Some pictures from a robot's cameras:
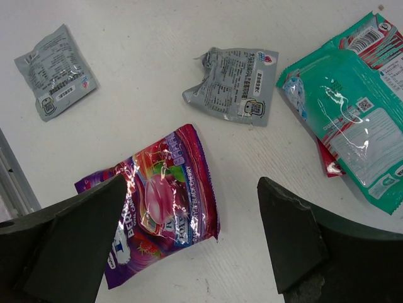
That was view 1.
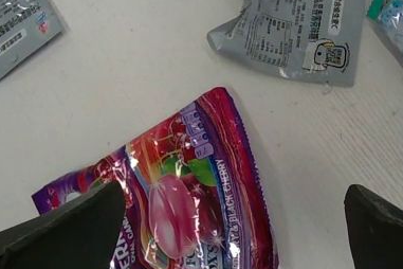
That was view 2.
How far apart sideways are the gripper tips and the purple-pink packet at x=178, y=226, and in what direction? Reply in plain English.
With respect to the gripper tips, the lateral displacement of the purple-pink packet at x=178, y=226 is 40 mm to the left.

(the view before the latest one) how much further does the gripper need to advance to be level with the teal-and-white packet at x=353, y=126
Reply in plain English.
Depth-wise, along the approach, the teal-and-white packet at x=353, y=126 lies in front of the fingers by 95 mm.

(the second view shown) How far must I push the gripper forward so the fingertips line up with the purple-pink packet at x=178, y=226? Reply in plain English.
The fingertips would draw level with the purple-pink packet at x=178, y=226 after a forward move of 44 mm.

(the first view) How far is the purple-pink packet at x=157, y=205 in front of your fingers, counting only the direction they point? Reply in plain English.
The approach-axis offset between the TCP and the purple-pink packet at x=157, y=205 is 43 mm.

